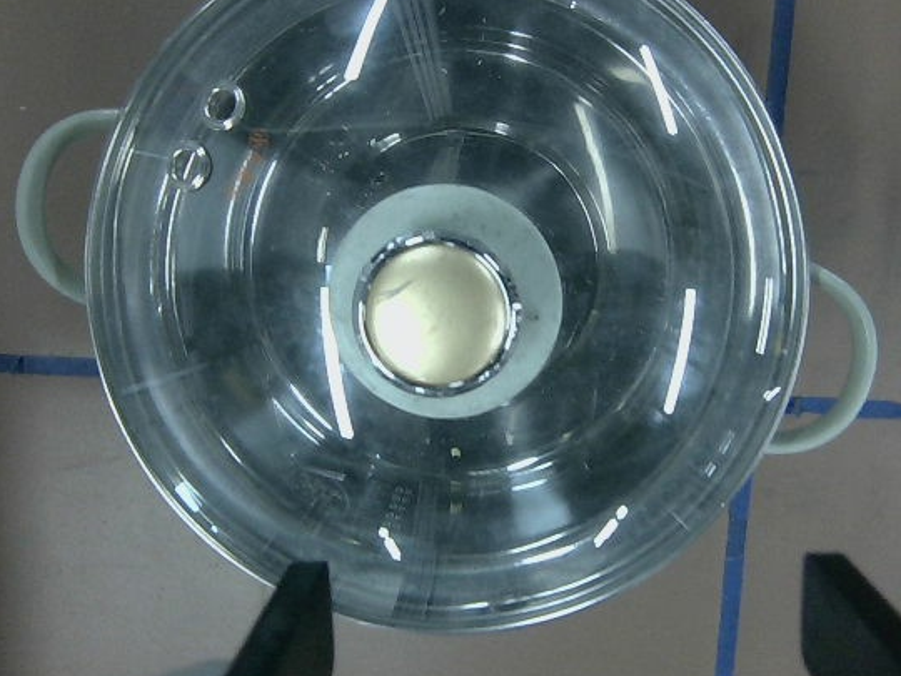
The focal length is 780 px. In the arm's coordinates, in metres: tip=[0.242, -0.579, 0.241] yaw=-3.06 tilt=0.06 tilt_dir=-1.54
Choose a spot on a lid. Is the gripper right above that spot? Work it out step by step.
Lid: at (446, 276)
Going straight down, the gripper lands at: (530, 388)
Gap right in the picture ~ -0.026 m
Gap up in the picture ~ 0.061 m
Picture right, in the arm's axes = (cos(yaw), sin(yaw)) = (cos(-3.06), sin(-3.06)) = (-0.997, -0.082)
Picture up, in the arm's axes = (-sin(yaw), cos(yaw)) = (0.082, -0.997)
Move = gap right * picture right + gap up * picture up = -0.026 * (-0.997, -0.082) + 0.061 * (0.082, -0.997) = (0.031, -0.059) m
New position = tip + move = (0.242, -0.579) + (0.031, -0.059) = (0.273, -0.638) m
Length of the move = sqrt(0.031**2 + (-0.059)**2) = 0.067 m
Lined up (within 0.02 m)? 0.067 >= 0.02, so no
